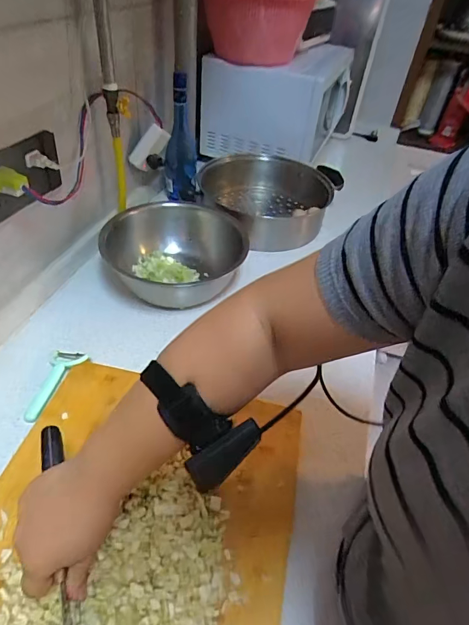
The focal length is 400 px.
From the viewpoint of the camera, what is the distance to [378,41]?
123.1 cm

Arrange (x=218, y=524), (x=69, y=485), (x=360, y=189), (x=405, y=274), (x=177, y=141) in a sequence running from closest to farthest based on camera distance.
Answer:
(x=405, y=274) → (x=69, y=485) → (x=218, y=524) → (x=177, y=141) → (x=360, y=189)

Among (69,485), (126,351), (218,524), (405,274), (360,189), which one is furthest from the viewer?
(360,189)

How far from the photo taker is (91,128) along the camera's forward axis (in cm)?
76.6

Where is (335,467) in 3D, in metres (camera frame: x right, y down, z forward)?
(0.143, 0.220, 0.572)

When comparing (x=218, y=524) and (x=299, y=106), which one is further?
(x=299, y=106)

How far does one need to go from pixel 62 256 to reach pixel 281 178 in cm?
61.3

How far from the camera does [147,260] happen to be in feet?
2.838

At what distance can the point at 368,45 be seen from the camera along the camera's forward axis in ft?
4.011

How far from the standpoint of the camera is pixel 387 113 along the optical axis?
4.759 feet

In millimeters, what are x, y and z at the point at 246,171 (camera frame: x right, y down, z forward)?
(31, -377, 1080)

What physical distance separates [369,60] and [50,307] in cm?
120.7

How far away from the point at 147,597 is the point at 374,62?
4.873ft

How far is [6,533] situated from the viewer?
442mm

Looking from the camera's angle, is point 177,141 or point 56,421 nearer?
point 56,421

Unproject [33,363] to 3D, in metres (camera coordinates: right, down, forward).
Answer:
(-0.319, 0.080, 0.641)

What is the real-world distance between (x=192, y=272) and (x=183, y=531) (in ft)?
1.648

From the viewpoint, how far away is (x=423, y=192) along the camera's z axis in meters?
0.241

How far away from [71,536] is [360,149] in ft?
5.092

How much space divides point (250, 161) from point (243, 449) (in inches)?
35.74

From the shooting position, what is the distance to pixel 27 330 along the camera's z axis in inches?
27.42

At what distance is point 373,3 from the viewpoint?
1.324 meters
